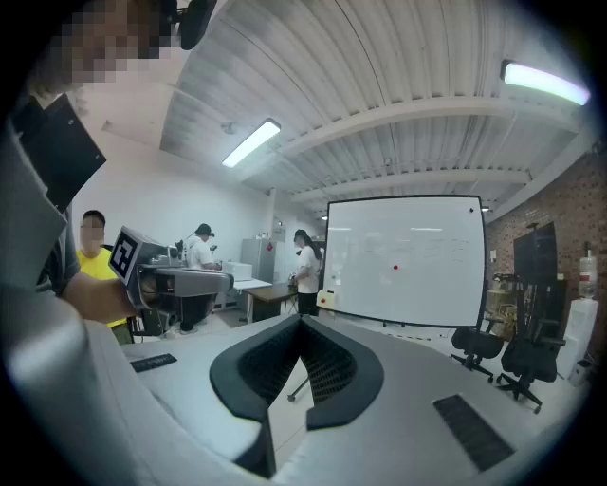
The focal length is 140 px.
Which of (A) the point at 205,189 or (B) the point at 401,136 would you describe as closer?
(B) the point at 401,136

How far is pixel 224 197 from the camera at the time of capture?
311.2 cm

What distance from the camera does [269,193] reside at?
429.9 centimetres

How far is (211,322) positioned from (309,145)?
3.585m

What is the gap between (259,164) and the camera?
2.813 meters

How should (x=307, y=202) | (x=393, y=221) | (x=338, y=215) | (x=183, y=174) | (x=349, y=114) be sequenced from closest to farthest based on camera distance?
(x=393, y=221)
(x=338, y=215)
(x=349, y=114)
(x=183, y=174)
(x=307, y=202)

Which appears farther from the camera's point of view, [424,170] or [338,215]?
[424,170]

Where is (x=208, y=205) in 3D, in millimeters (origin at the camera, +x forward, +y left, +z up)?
(2796, 2049, 747)

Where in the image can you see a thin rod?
(298, 387)

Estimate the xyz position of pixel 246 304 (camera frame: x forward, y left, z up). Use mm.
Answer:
(2982, 1255, -1469)

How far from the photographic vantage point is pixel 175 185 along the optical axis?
222.0cm

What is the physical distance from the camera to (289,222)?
472.3cm

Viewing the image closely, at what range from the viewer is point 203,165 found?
266.4 cm

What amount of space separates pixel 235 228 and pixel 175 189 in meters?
1.587

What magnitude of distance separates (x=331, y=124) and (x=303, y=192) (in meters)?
2.588

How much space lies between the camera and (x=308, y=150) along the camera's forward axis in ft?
8.220

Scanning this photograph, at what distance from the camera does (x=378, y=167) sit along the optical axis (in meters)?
2.645

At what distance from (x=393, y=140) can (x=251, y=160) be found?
2853 millimetres
